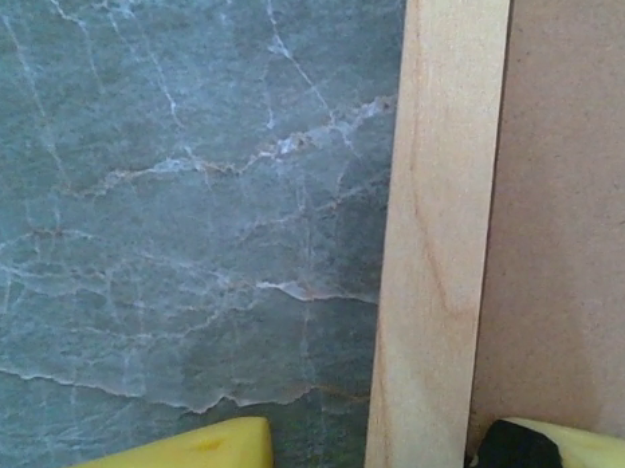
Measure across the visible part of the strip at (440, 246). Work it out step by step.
True size: about 1.4 cm
Endpoints: (385, 241), (486, 251)
Size in pixels = sqrt((486 - 385)^2 + (251 - 241)^2) = 101 px
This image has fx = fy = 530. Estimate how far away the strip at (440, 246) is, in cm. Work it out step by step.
Distance from the camera = focal length * true size / size in pixels = 530 * 1.4 / 101 = 7.3 cm
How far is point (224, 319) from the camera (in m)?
0.09
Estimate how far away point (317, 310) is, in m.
0.09
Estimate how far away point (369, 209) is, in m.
0.09
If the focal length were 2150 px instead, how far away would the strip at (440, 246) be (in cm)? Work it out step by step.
Distance from the camera = focal length * true size / size in pixels = 2150 * 1.4 / 101 = 29.8 cm
